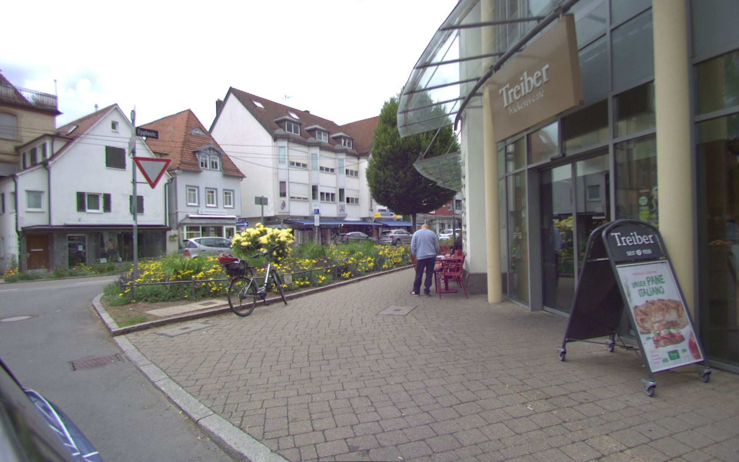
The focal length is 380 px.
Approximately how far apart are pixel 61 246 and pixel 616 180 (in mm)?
26841

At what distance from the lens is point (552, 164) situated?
5.97 m

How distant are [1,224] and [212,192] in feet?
40.7

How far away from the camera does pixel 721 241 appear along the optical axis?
3686 mm

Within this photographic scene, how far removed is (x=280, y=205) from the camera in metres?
34.0

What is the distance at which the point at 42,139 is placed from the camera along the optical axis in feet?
73.2

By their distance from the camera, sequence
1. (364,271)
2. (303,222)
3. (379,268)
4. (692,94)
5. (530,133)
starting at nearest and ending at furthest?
(692,94) → (530,133) → (364,271) → (379,268) → (303,222)

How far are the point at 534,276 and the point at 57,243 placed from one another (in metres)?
25.6

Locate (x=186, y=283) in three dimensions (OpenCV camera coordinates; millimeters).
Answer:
(-4121, 1219, 8946)

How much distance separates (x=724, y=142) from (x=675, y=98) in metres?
0.68

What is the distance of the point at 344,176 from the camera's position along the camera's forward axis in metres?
40.8

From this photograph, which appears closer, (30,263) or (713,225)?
(713,225)

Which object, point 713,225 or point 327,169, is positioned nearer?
point 713,225

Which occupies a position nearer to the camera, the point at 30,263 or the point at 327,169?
the point at 30,263

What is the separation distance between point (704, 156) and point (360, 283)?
8.48 metres

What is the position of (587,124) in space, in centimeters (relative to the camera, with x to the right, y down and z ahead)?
(329, -150, 563)

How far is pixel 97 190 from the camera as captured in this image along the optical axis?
23563 millimetres

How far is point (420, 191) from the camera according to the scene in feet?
60.4

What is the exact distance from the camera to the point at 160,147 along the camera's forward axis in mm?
30812

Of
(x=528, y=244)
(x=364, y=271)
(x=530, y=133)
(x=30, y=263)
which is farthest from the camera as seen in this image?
(x=30, y=263)

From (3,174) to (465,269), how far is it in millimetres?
30642

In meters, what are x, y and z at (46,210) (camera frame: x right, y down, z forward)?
(-18.04, -1.05, 21.87)

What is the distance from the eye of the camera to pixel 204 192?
29.5 metres
